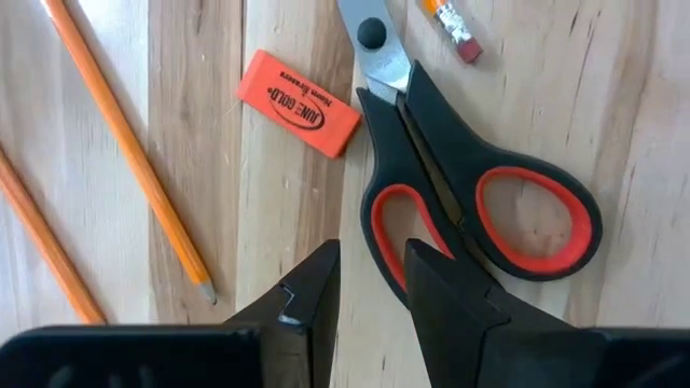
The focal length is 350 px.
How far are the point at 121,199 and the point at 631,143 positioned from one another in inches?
8.11

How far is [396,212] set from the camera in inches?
5.38

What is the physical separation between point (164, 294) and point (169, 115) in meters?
0.082

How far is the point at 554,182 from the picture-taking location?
11.3 cm

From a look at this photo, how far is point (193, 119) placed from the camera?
0.146 m

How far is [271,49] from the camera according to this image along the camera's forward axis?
0.447 feet

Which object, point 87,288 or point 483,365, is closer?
point 483,365

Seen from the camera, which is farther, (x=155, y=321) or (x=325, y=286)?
(x=155, y=321)

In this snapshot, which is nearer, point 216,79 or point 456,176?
point 456,176

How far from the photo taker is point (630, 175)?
0.120 metres

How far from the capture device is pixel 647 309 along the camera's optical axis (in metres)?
0.126

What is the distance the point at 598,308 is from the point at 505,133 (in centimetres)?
7.4

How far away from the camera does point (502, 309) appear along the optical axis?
0.210 feet

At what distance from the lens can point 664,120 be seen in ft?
0.381

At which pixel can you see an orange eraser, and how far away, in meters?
[299, 102], 0.129 meters

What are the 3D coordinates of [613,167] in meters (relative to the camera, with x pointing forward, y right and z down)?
(0.121, 0.093, -0.010)

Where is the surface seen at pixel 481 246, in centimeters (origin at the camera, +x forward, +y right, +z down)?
(12.2, 4.7, 1.7)

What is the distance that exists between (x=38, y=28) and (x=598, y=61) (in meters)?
0.227
